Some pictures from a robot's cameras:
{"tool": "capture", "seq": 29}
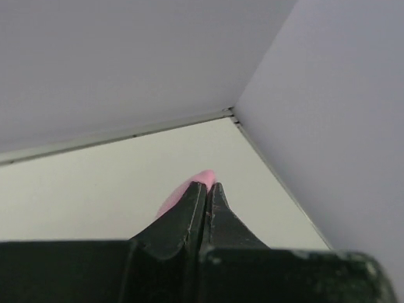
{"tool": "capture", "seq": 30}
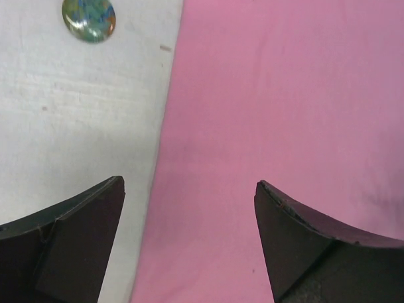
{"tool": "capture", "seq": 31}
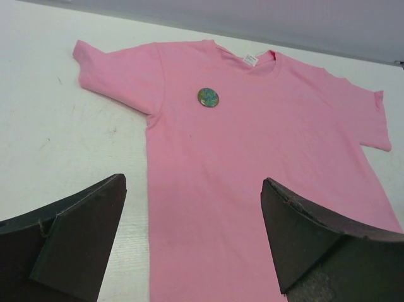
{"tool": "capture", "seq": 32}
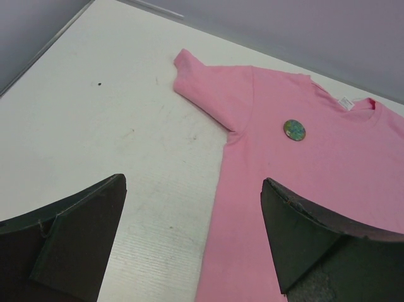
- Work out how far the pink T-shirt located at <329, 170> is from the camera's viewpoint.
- 42.2 cm
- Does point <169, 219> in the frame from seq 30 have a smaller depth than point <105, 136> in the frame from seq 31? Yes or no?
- Yes
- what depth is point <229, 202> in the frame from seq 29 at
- 72.0 cm
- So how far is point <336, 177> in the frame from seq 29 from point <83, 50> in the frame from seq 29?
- 62.2 cm
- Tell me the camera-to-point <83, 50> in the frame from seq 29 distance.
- 50.7 cm
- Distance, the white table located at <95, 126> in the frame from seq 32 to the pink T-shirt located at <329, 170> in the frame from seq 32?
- 38.7 cm
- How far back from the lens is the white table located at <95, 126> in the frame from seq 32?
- 36.9 cm
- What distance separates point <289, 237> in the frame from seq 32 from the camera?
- 10.0 cm
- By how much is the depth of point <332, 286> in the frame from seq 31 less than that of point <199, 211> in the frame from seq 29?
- 3.4 cm
